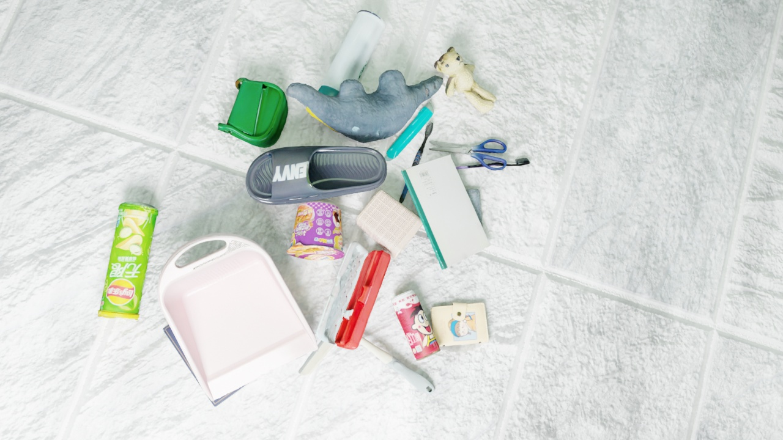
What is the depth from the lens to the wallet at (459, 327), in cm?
114.3
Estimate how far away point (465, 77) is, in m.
1.16
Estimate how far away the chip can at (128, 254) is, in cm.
106.1
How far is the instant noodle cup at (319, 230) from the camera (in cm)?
109.7
